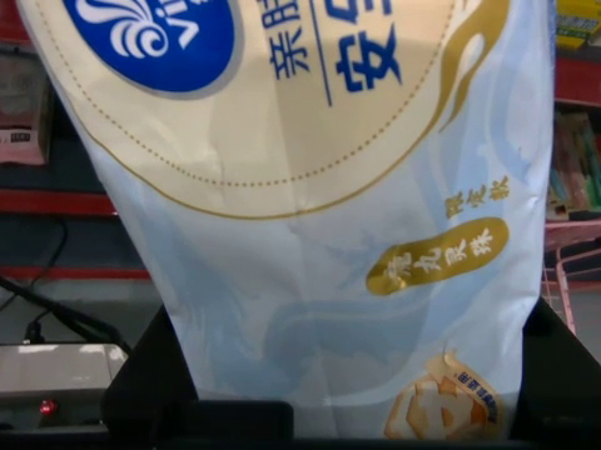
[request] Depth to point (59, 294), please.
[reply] 106.9 centimeters
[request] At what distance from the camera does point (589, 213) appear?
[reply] 80.2 centimeters
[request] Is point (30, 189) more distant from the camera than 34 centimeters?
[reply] yes
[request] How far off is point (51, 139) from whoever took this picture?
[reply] 69.3 centimeters
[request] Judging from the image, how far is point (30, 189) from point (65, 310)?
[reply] 51.0 centimeters
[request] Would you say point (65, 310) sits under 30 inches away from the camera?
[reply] no
